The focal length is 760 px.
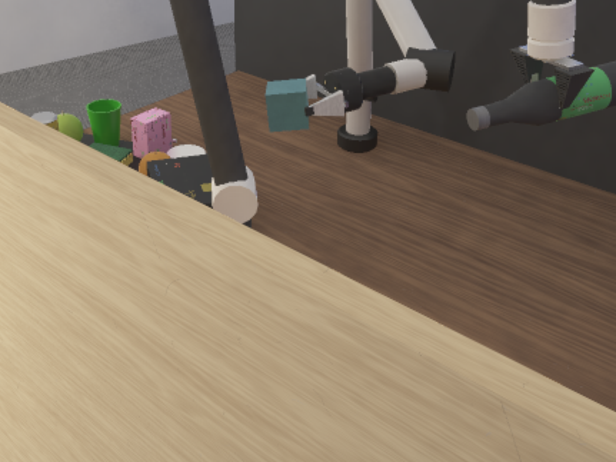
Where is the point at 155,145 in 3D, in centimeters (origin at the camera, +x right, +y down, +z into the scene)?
(-31.6, -17.7, 153.8)

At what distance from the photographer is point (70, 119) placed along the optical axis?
1.548m

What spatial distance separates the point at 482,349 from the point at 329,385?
7.5 centimetres

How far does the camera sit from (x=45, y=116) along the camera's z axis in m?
1.398

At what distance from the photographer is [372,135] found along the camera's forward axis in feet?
5.255

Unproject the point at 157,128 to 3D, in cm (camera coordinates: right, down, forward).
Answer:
(-30.8, -21.1, 152.7)

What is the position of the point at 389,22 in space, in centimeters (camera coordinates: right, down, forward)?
(13.4, -34.2, 123.5)

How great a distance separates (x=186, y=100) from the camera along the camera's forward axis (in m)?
1.820

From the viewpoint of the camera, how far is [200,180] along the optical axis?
129.7 cm

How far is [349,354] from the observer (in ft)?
1.085

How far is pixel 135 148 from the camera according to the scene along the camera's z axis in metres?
1.548

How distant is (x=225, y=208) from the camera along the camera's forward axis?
1.049 m

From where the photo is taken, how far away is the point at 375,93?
1164mm
